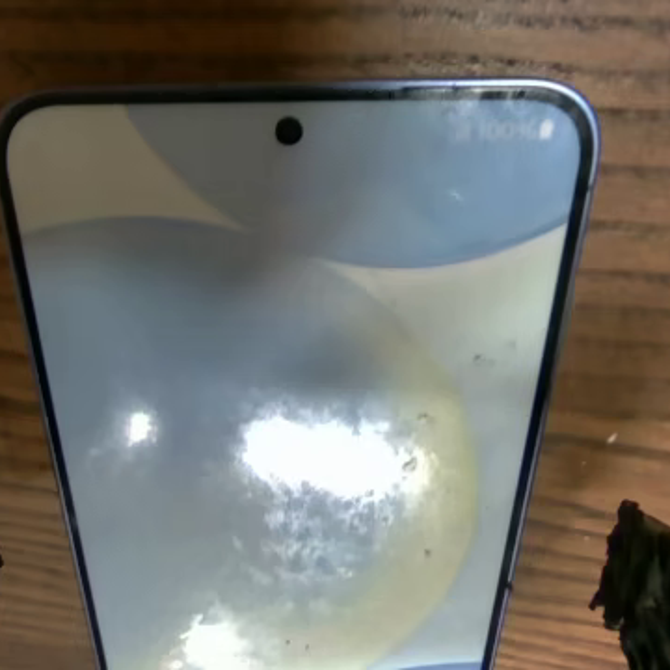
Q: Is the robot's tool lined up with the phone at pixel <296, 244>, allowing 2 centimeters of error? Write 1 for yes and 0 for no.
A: 0
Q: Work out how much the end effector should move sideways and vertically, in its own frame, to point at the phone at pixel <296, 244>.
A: right 0.3 centimeters, up 4.7 centimeters
